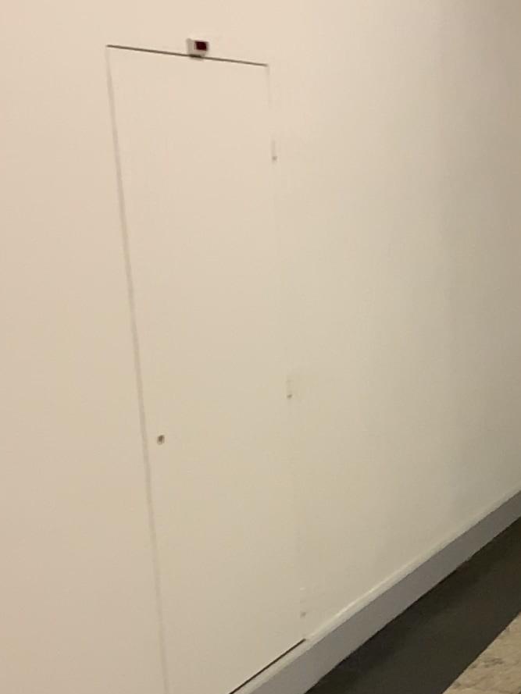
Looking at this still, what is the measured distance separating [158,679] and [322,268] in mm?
1322

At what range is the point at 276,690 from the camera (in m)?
3.39

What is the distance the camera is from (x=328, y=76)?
3695 millimetres

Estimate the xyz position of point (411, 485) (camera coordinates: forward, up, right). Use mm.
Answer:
(4257, -481, 519)

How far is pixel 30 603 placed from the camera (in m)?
2.57

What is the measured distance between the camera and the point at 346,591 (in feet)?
12.6

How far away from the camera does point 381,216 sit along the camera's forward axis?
13.2 feet

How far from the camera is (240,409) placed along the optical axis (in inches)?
130

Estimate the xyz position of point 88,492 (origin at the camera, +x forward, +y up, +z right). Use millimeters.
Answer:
(2740, -317, -373)

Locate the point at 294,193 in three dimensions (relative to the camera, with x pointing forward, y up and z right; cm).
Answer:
(353, 43, 10)

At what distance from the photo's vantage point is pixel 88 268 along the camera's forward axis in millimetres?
2737

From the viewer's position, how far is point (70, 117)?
2675 mm

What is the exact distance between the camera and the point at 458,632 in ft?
12.7
